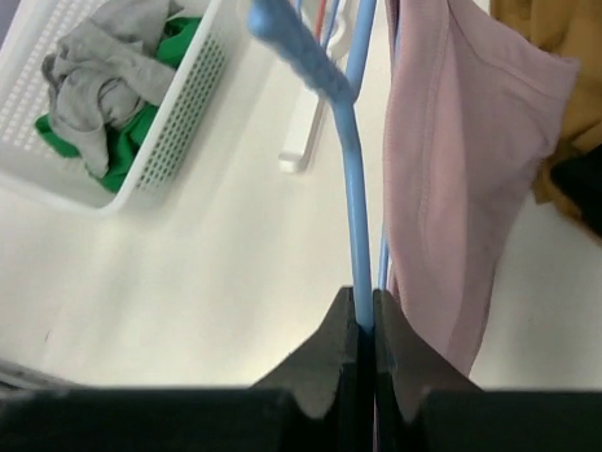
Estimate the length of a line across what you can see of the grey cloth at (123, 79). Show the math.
True size ≈ 12.7 cm
Endpoints: (68, 35), (155, 104)
Size in pixels = √((155 - 68)² + (104 - 35)²) = 111 px
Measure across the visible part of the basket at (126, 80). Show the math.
True size ≈ 25.4 cm
Endpoints: (24, 31), (201, 116)
Size in pixels = √((201 - 24)² + (116 - 31)²) = 196 px
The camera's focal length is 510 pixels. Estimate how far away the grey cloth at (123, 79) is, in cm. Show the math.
Depth = focal length × true size / size in pixels = 510 × 12.7 / 111 = 58.4 cm
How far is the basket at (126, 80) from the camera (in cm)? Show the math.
Depth = focal length × true size / size in pixels = 510 × 25.4 / 196 = 66.1 cm
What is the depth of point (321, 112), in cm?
62.4
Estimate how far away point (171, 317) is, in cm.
60.7
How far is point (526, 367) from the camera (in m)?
0.500
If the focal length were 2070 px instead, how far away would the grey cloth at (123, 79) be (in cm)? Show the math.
Depth = focal length × true size / size in pixels = 2070 × 12.7 / 111 = 236.8 cm
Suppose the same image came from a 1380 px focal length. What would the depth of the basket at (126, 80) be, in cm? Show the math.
Depth = focal length × true size / size in pixels = 1380 × 25.4 / 196 = 178.8 cm
